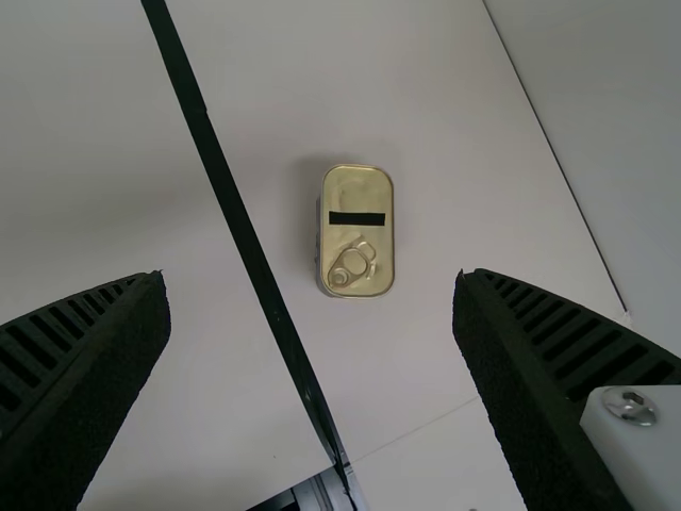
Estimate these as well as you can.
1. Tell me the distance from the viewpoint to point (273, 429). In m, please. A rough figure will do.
0.32 meters
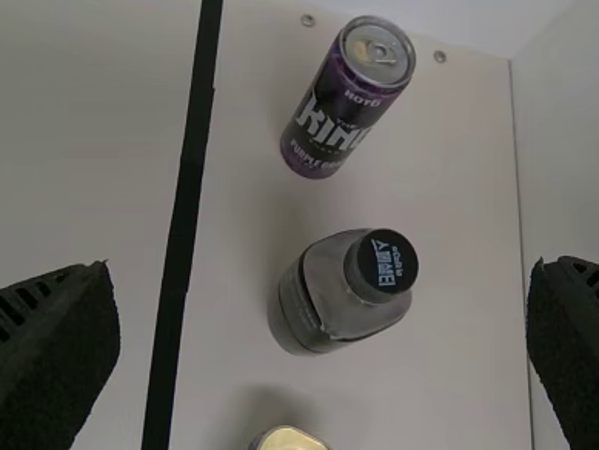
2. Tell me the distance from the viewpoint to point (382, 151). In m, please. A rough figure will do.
0.55 meters
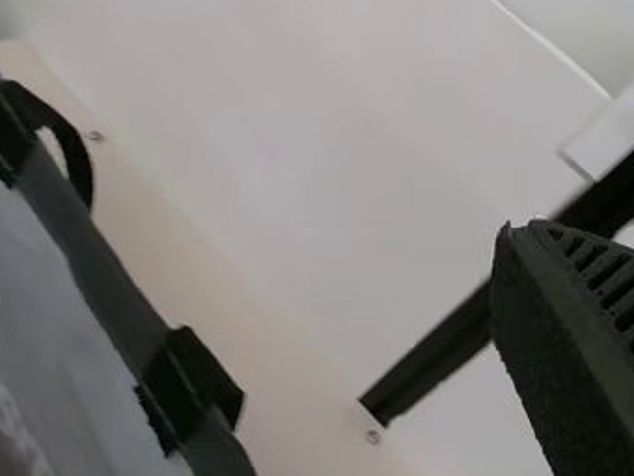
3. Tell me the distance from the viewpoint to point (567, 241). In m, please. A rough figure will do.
0.11 meters
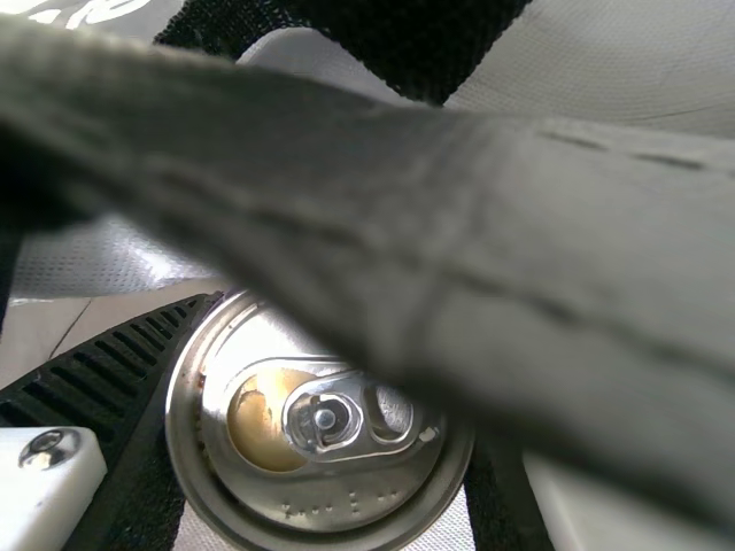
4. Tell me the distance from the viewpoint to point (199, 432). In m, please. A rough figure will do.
0.08 meters
